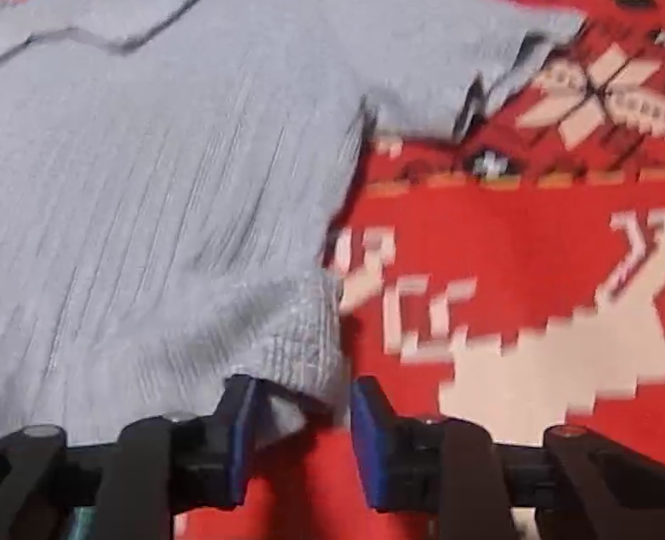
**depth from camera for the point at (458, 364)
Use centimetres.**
19.8

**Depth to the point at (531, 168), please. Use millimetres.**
253

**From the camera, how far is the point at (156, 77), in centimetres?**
32.4

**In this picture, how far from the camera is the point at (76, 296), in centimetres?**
22.5

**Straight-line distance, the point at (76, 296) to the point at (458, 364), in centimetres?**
14.1

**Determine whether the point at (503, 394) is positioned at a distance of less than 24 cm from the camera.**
Yes.

